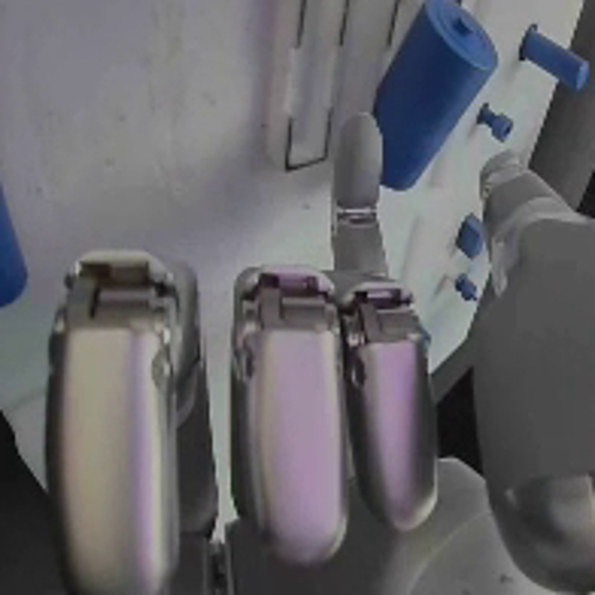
Prompt: Tell me which of the spot at pixel 399,174 and the block at 429,89 is more distant from the lens.
A) the spot at pixel 399,174 B) the block at 429,89
Response: A

Prompt: Estimate, in the real 3D scene, the distance from the block at 429,89 to the spot at pixel 420,40.
A) 1.5cm B) 4.9cm C) 2.7cm D) 9.0cm
Response: A

Prompt: How much distance separates the camera from the spot at pixel 86,129?
A) 7.1cm B) 16.6cm C) 10.8cm D) 4.7cm
Response: C

Prompt: Please identify which of the spot at pixel 299,4 and the spot at pixel 241,235 is nearest the camera.
A) the spot at pixel 241,235 B) the spot at pixel 299,4
Response: B

Prompt: How far into the scene is the spot at pixel 420,40, counting from the camera?
A) 20.0cm B) 12.7cm
Response: B

Prompt: How much is the distance from the spot at pixel 578,135 to the spot at pixel 86,129?
A) 203.8cm B) 50.0cm C) 411.5cm D) 100.9cm
Response: B

Prompt: Of the spot at pixel 578,135 and the spot at pixel 198,132, which has the smaller depth?
A) the spot at pixel 578,135 B) the spot at pixel 198,132
Response: B

Prompt: Estimate the true distance between the spot at pixel 241,235 and the spot at pixel 299,4.
A) 10.8cm B) 4.9cm C) 7.3cm
Response: C

